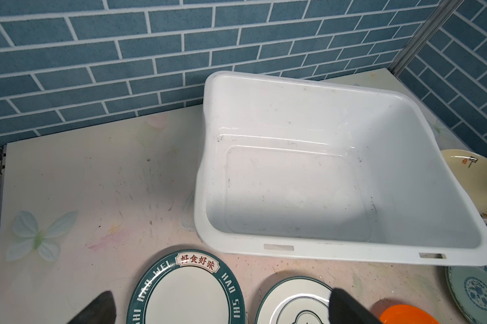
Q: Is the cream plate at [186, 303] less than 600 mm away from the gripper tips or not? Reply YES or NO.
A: YES
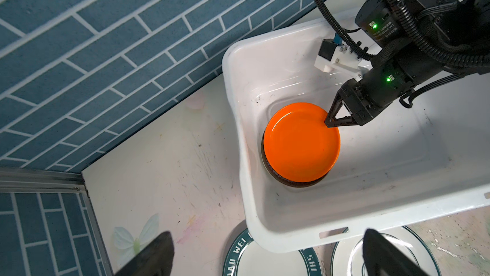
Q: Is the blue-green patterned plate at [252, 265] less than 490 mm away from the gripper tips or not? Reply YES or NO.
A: YES
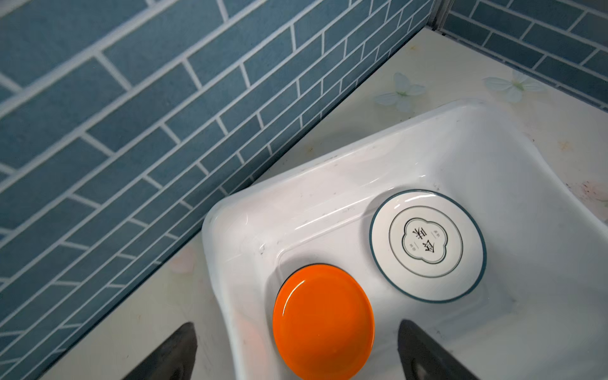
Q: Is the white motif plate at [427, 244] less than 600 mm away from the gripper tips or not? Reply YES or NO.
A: YES
